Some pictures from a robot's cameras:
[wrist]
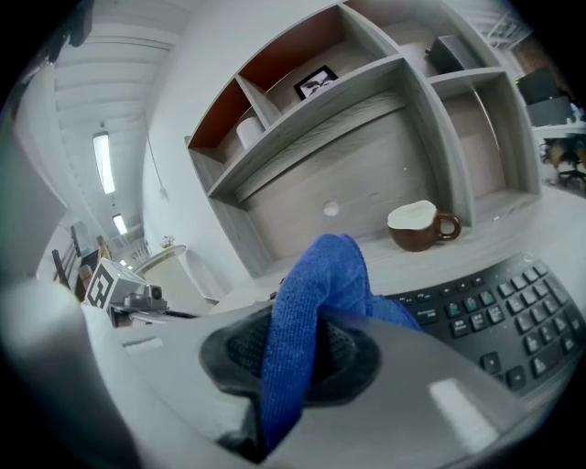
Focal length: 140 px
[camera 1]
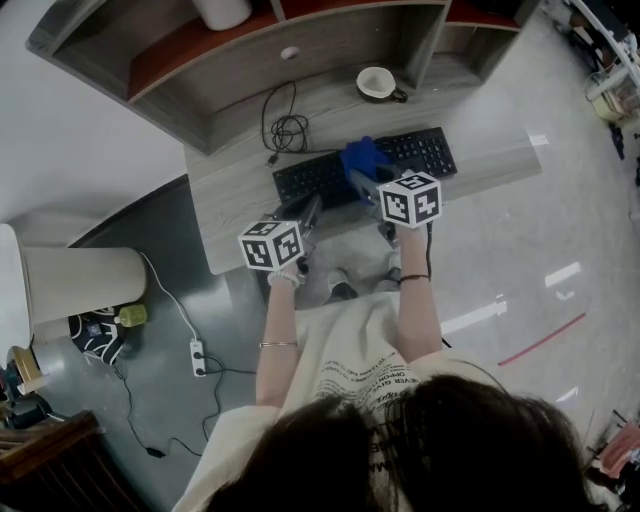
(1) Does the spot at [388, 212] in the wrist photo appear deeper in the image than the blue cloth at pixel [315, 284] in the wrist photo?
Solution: yes
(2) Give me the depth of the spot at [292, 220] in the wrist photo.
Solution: 47.8 centimeters
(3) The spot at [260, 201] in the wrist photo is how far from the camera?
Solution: 50.0 centimeters
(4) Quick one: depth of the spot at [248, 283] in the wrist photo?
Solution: 46.2 centimeters
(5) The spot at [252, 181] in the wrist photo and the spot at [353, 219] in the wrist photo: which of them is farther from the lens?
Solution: the spot at [252, 181] in the wrist photo
